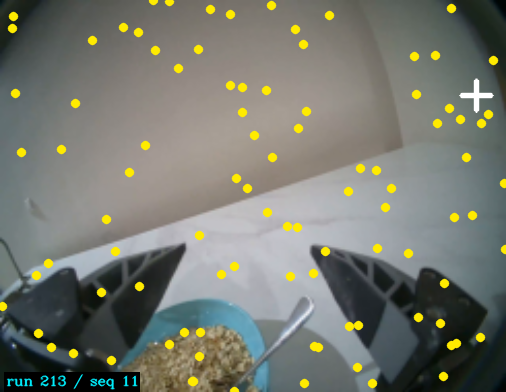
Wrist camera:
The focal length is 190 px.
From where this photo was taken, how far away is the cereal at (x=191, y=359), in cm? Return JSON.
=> {"answer_cm": 18.2}
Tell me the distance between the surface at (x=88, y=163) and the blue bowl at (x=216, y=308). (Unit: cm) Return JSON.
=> {"answer_cm": 106.2}
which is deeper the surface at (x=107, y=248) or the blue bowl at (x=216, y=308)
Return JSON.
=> {"answer": "surface at (x=107, y=248)"}
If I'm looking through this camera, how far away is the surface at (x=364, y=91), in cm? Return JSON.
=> {"answer_cm": 77.7}
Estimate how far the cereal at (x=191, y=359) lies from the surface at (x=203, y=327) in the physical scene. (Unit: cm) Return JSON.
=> {"answer_cm": 4.8}
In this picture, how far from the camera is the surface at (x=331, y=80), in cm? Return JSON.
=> {"answer_cm": 77.1}
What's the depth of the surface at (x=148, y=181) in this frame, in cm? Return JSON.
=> {"answer_cm": 90.5}
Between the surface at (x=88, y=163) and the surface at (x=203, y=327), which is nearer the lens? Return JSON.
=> {"answer": "surface at (x=203, y=327)"}
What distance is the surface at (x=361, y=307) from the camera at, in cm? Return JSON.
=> {"answer_cm": 6.6}
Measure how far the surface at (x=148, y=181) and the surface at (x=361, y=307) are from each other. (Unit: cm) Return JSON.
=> {"answer_cm": 100.0}
